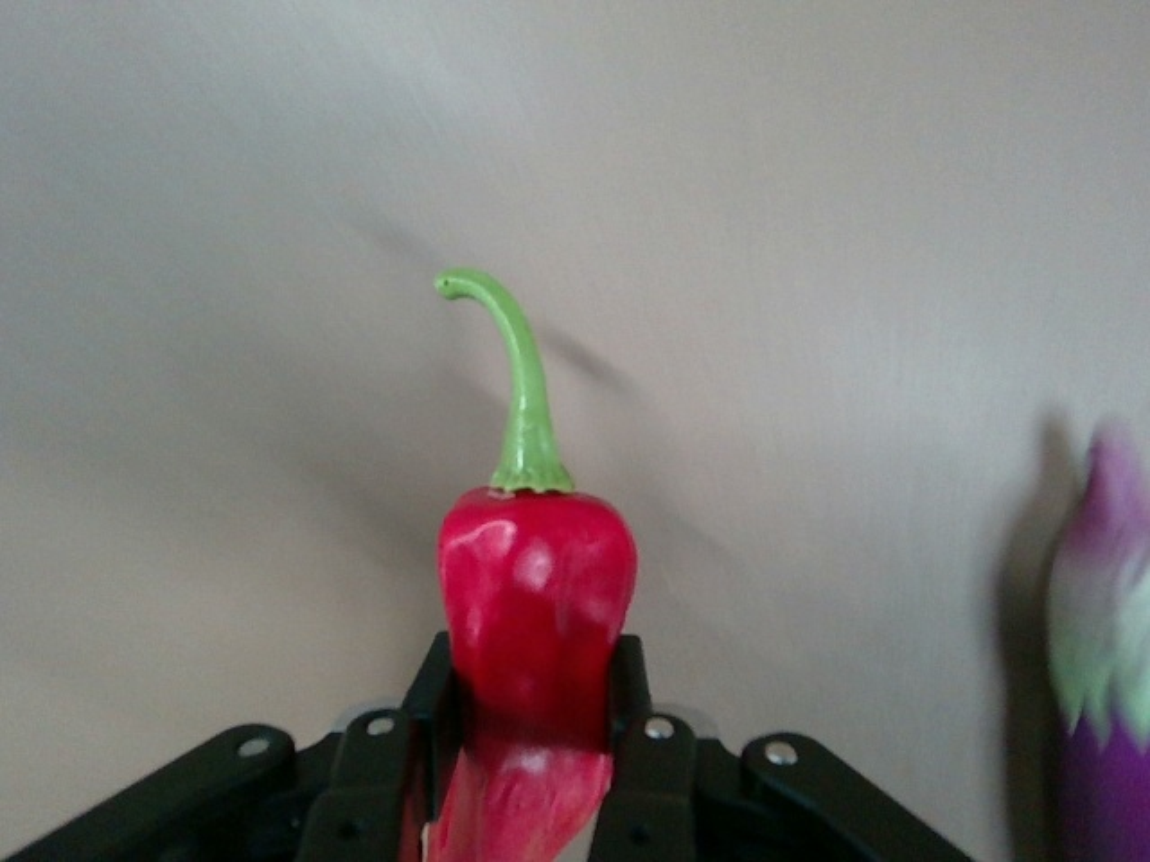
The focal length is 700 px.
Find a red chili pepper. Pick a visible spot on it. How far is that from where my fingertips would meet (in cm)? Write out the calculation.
Where the fingertips would meet: pixel (536, 701), depth ≈ 16.4 cm
Red chili pepper: pixel (536, 555), depth ≈ 12.5 cm
Ahead = object depth - fingertip depth = 12.5 - 16.4 = -3.9 cm
Right of the fingertips ≈ 0.2 cm
Down from the fingertips ≈ -4.1 cm
Distance = sqrt(ahead^2 + right^2 + down^2) = sqrt((-3.9)^2 + 0.2^2 + (-4.1)^2) = 5.7 cm
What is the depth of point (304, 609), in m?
0.218
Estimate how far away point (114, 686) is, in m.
0.230
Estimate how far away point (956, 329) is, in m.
0.187
